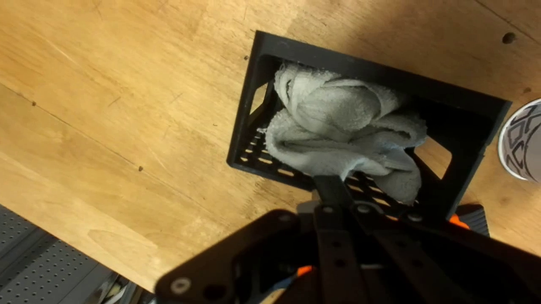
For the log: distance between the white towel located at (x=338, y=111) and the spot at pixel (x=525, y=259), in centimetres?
12 cm
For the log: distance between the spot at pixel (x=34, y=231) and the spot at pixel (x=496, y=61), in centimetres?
105 cm
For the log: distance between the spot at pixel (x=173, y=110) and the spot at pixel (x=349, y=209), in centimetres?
24 cm
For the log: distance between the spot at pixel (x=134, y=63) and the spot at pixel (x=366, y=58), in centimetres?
23 cm
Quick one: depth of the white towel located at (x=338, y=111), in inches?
8 in
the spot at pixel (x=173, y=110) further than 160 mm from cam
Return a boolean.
True
